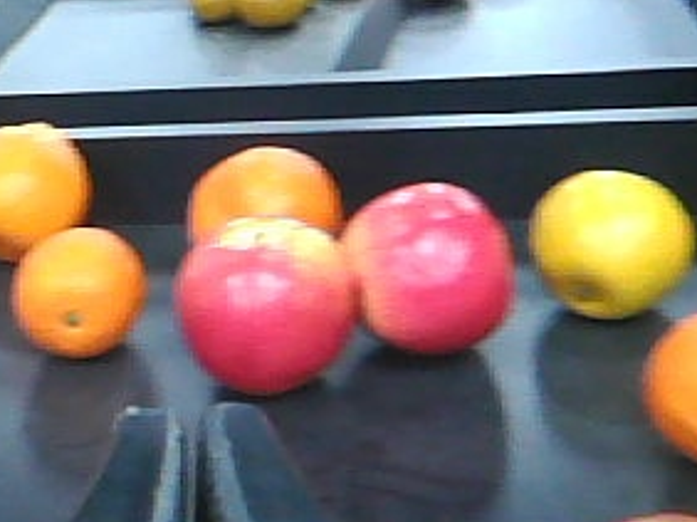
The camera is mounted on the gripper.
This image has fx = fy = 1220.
Q: Would the lemon at (x=614, y=238) get closer to the centre if the camera's view shifted right?
Options: no | yes
A: yes
Q: Scanning this image right to left, as in Arabic, would you reach the lemon at (x=614, y=238) after or before the centre?
Options: after | before
A: before
